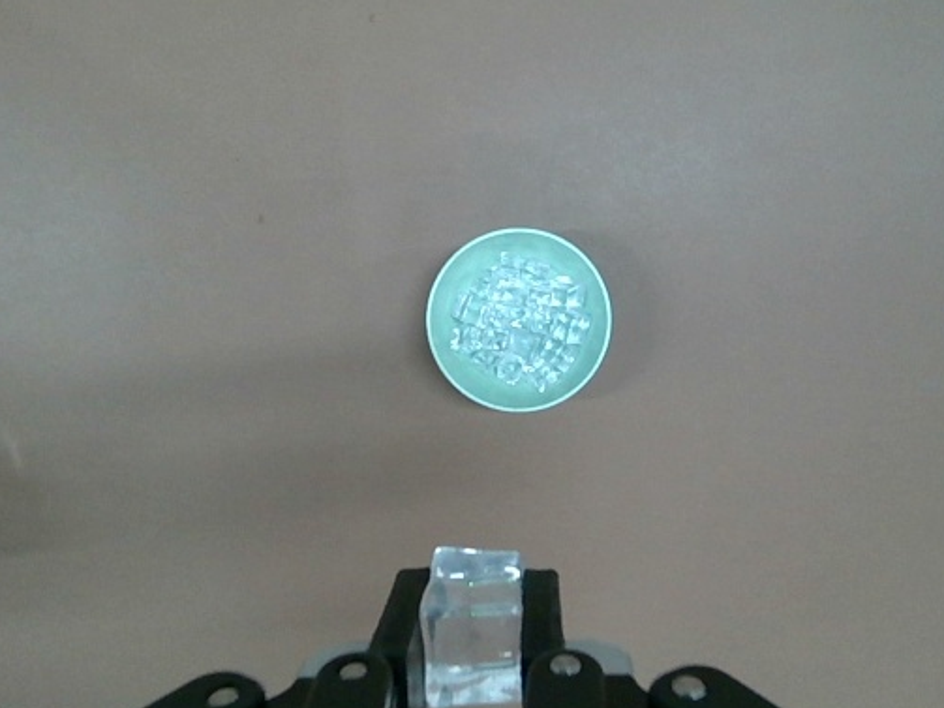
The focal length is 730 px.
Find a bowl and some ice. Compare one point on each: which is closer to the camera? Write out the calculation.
Bowl: at (533, 248), depth ≈ 54.7 cm
Ice: at (472, 609), depth ≈ 13.7 cm
Compare the depths: 13.7 < 54.7
Closer to the camera: ice
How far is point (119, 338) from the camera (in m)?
0.581
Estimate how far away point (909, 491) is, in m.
0.602
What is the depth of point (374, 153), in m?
0.561
